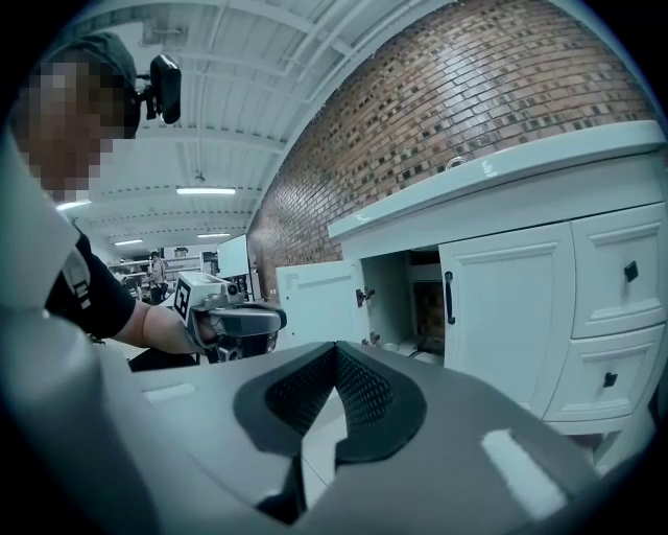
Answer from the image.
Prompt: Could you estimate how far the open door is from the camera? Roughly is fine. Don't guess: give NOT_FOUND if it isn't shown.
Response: Looks like 44 centimeters.

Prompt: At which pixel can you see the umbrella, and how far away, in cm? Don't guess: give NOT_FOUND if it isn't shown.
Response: NOT_FOUND

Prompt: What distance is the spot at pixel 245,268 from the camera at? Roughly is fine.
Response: Depth: 327 centimeters.

